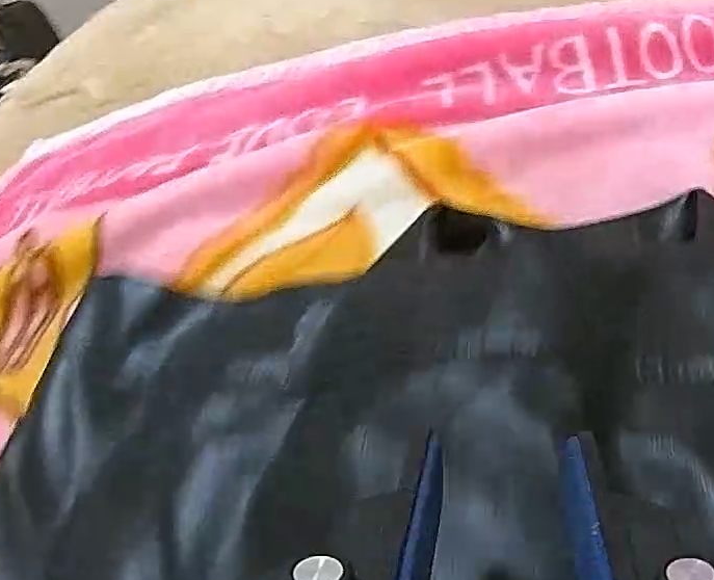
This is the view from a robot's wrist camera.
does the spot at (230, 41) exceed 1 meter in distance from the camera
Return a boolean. False
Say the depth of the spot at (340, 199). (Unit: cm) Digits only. 37.1
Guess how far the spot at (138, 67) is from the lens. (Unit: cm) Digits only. 83.2
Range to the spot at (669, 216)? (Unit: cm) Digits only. 24.7
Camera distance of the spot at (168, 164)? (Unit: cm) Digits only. 48.2
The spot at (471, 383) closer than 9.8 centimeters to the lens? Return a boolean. False
